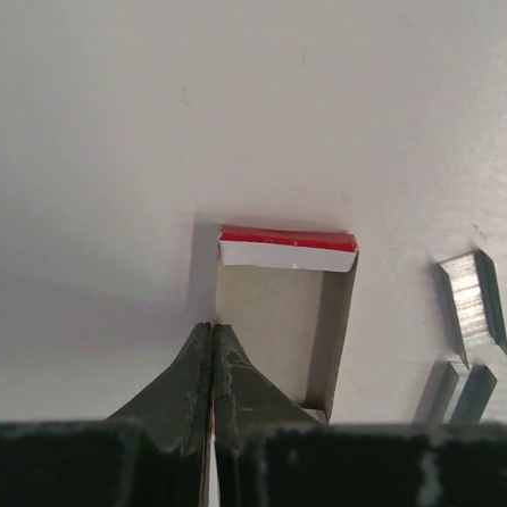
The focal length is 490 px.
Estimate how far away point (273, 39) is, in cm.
11.6
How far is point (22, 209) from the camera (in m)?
0.137
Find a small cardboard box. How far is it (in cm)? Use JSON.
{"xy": [284, 269], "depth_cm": 14.5}
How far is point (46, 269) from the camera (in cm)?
14.5
